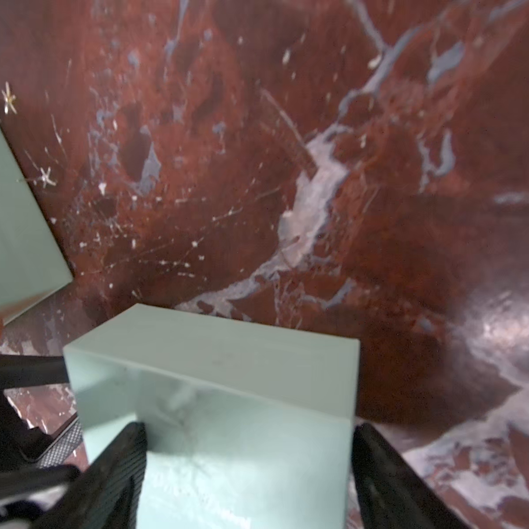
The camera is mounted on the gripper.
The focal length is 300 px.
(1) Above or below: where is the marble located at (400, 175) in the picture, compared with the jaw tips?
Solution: above
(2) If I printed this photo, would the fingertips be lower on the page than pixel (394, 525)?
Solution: no
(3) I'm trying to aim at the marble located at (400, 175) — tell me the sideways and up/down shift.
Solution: right 41 mm and up 72 mm
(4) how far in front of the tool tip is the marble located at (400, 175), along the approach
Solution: about 20 mm
